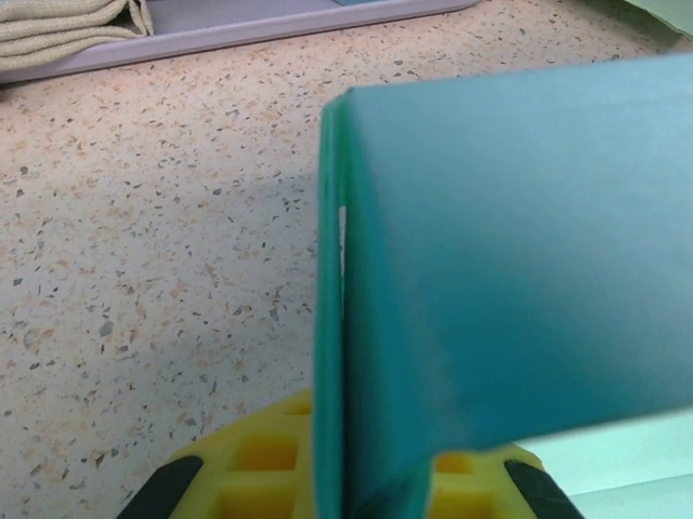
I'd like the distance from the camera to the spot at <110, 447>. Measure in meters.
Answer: The depth is 0.119 meters.
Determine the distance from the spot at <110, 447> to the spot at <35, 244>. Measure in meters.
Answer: The distance is about 0.081 meters.
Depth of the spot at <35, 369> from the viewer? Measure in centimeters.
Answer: It's about 12.9 centimeters away.
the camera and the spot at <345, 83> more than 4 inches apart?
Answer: yep
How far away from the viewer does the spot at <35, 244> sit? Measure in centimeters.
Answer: 15.1 centimeters.
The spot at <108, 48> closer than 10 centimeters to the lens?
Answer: nope
